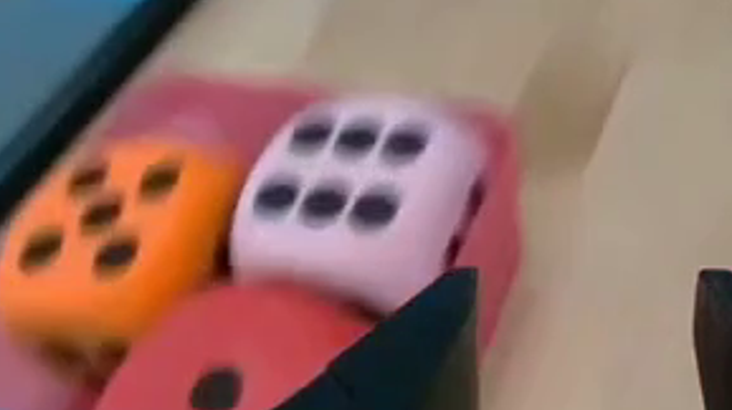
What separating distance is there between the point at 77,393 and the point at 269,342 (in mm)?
148

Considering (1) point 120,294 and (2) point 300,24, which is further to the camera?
(2) point 300,24

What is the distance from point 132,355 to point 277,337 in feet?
0.150

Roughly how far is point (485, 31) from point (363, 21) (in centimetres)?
7.3

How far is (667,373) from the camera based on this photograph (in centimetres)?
28.5

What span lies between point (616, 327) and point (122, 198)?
185 millimetres

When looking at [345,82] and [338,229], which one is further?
[345,82]

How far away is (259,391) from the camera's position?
9.25 inches

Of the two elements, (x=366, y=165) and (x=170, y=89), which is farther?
(x=170, y=89)

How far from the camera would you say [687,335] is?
29.1 cm

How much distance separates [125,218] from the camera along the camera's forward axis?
29.8cm

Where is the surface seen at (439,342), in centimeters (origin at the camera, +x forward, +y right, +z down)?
(8.2, 0.8, 1.4)

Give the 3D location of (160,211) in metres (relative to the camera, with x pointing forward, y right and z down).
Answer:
(0.297, -0.068, 0.002)

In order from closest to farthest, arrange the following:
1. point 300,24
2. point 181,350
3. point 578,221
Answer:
point 181,350 < point 578,221 < point 300,24

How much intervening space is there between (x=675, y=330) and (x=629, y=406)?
1.36 inches

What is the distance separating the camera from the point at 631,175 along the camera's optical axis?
1.120ft

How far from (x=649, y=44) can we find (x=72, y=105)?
31.2 centimetres

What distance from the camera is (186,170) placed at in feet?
1.009

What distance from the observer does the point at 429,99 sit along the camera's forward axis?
407mm

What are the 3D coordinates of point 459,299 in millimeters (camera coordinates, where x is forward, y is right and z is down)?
(94, 11, 11)

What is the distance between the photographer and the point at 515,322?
317 mm

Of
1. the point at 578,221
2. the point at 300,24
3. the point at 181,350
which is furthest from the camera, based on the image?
the point at 300,24

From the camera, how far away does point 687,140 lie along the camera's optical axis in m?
0.344
